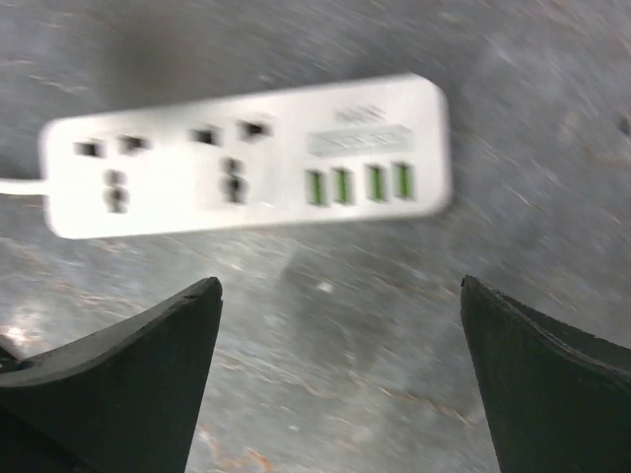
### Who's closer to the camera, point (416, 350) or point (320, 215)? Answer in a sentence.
Point (416, 350) and point (320, 215) differ in depth, and the closer of them is point (320, 215).

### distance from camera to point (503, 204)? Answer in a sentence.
From where the picture was taken, point (503, 204) is about 16.9 centimetres away.

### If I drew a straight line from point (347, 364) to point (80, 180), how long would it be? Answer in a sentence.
Point (80, 180) lies at a distance from point (347, 364) of about 13.4 centimetres.

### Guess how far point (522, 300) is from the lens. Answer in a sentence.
The range from the camera to point (522, 300) is 16.9 centimetres.

